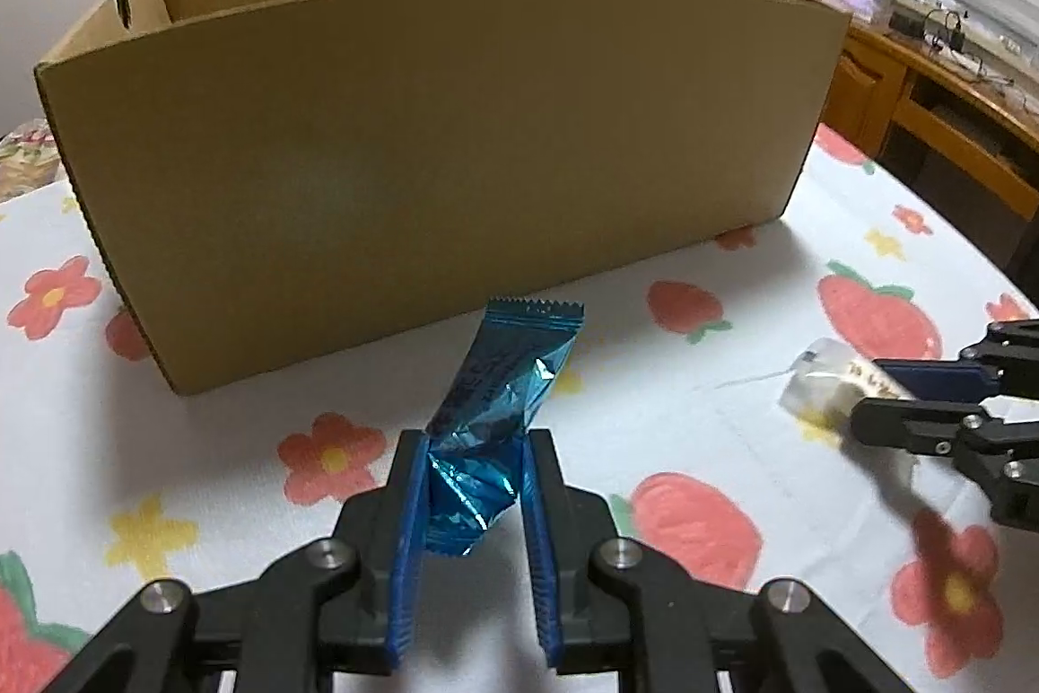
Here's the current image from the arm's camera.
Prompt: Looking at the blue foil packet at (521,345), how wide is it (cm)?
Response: roughly 1.9 cm

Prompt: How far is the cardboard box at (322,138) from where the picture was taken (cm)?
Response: I'd estimate 13.3 cm.

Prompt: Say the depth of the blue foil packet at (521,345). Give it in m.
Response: About 0.128 m from the camera.

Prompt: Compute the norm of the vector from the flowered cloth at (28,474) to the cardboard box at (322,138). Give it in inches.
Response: My estimate is 6.3 in.

